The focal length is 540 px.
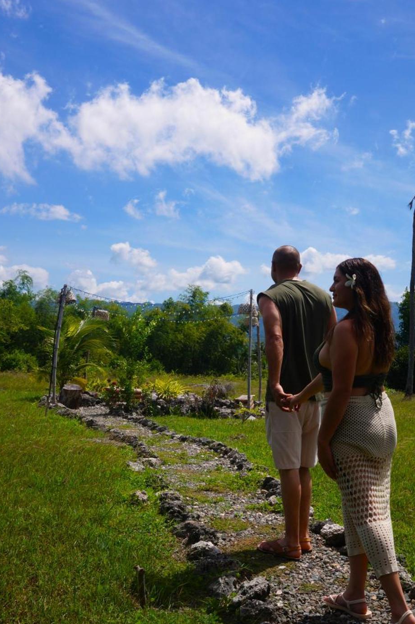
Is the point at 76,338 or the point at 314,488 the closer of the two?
the point at 314,488

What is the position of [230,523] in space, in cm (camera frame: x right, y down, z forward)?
(21, 194, 489)

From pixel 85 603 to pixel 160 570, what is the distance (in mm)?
683

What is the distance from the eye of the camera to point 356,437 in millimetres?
2731

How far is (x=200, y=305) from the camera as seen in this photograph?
5720 centimetres

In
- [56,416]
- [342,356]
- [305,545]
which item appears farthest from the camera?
[56,416]

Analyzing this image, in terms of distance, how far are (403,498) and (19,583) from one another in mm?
3884

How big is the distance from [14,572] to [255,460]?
4923 mm

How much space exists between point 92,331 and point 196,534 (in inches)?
560

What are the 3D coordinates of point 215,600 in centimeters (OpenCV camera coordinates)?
(5, 174, 320)

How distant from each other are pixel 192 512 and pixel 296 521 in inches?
58.3

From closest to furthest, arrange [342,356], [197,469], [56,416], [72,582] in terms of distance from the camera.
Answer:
[342,356]
[72,582]
[197,469]
[56,416]

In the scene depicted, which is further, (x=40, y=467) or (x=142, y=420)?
(x=142, y=420)

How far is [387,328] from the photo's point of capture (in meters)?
2.79

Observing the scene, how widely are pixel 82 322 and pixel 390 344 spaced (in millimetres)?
16143

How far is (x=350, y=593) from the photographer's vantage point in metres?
2.98

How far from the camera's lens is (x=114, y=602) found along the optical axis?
3.09 meters

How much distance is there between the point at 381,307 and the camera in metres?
2.76

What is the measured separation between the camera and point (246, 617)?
9.75 feet

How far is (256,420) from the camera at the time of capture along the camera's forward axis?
13.0 m

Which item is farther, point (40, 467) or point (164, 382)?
point (164, 382)

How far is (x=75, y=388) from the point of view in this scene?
1537 centimetres

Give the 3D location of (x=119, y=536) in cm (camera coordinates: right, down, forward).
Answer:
(-69, 176, 420)
